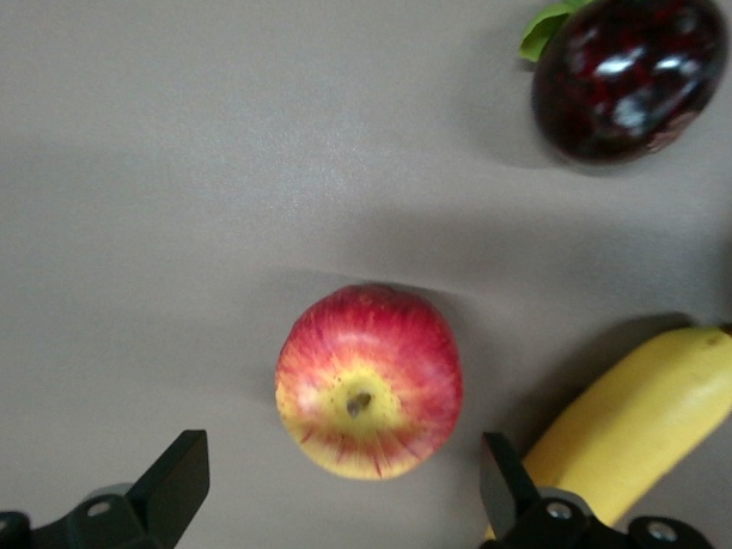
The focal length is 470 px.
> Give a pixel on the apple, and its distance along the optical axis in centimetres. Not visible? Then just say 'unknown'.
(370, 382), 16.5cm
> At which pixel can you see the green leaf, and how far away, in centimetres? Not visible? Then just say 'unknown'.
(540, 34), 18.1cm
